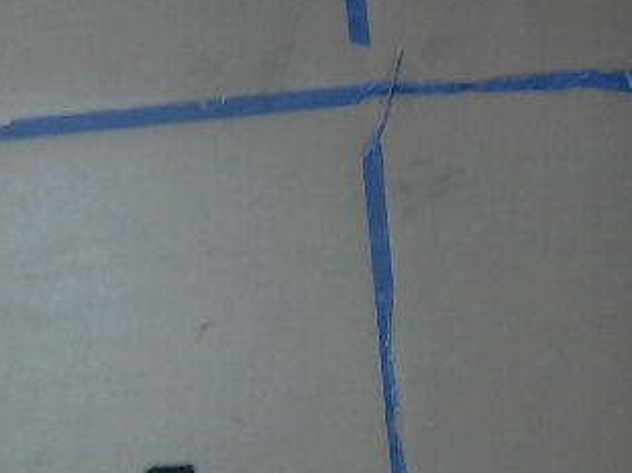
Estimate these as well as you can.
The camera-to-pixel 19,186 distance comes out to 19.1 in.
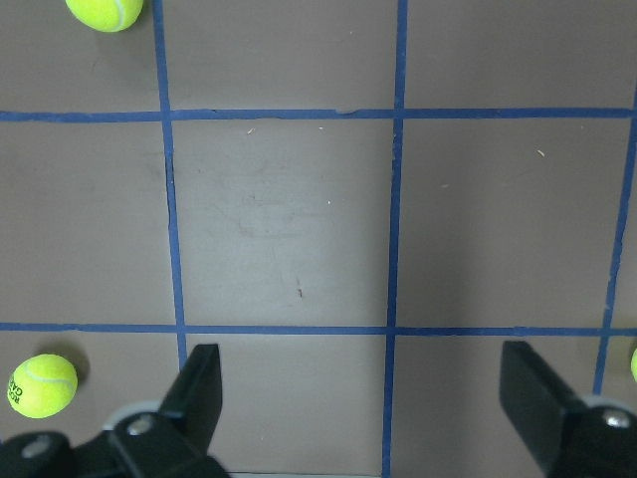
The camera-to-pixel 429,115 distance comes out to 18.6 in.
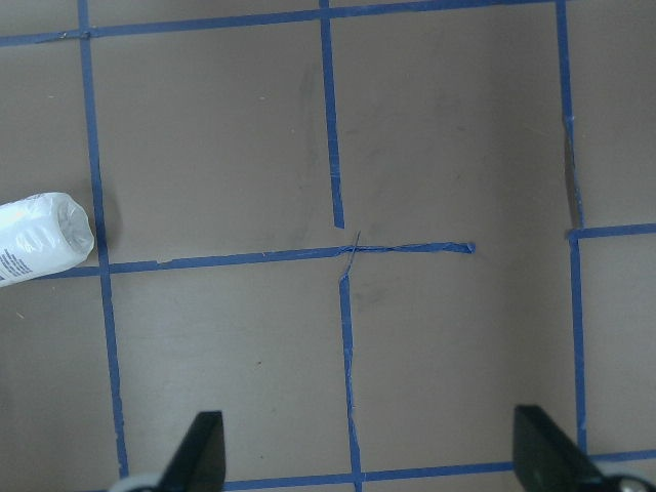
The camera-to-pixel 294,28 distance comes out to 18.6 in.
